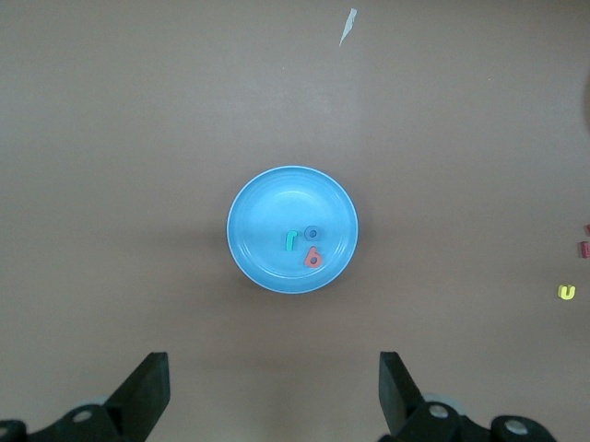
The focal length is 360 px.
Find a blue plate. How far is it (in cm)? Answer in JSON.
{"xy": [291, 220], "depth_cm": 55.7}
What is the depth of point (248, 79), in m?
0.522
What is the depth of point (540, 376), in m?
0.627
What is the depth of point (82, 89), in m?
0.516
